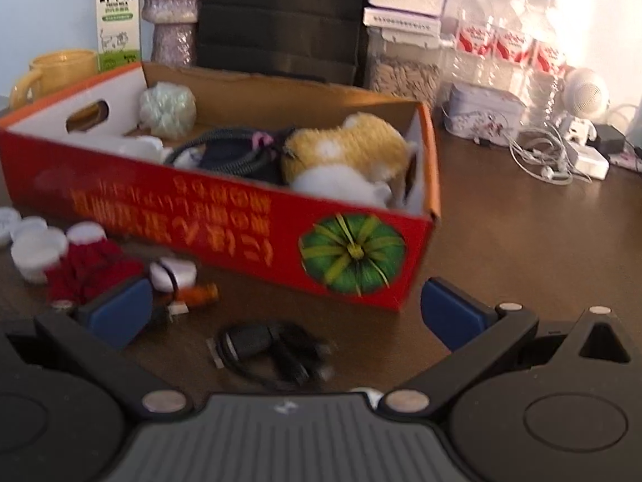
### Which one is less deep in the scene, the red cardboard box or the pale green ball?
The red cardboard box

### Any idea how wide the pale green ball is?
About 0.063 meters

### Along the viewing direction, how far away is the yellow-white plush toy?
About 0.304 meters

